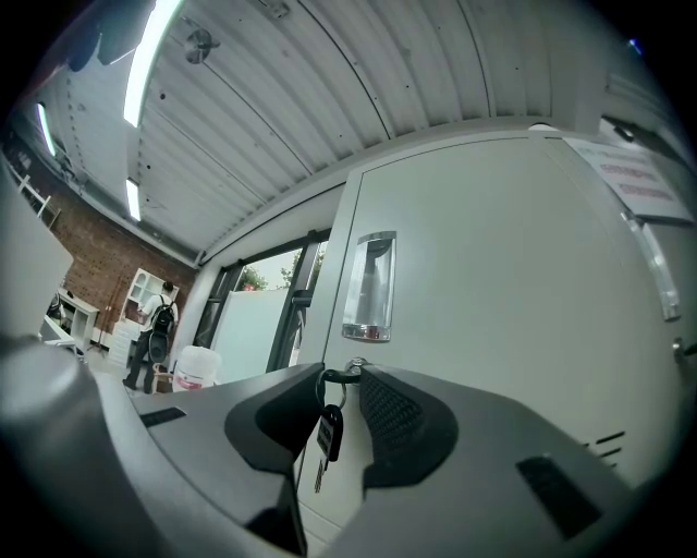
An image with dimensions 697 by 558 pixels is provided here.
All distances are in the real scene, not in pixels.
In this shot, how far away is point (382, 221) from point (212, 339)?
293.9 centimetres

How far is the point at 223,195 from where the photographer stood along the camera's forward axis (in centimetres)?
157.4

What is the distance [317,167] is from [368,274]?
1.470 metres

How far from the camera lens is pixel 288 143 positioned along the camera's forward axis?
1.022 meters

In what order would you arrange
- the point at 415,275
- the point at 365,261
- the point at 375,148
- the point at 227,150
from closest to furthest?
the point at 415,275 < the point at 365,261 < the point at 375,148 < the point at 227,150

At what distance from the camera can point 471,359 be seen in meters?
0.079

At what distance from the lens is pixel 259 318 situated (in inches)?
61.61

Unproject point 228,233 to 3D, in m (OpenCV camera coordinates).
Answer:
(-1.853, -0.817, 2.244)

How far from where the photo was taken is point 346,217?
0.198m

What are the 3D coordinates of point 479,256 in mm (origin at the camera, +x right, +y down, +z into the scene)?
(97, -21, 99)

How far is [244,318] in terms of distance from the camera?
5.732 ft

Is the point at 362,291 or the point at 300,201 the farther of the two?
the point at 300,201

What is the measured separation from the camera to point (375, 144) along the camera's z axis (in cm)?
96.6

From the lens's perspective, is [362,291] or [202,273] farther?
[202,273]

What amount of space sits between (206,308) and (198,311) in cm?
16.0

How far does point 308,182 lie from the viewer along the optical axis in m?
1.256

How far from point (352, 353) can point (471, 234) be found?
132 millimetres
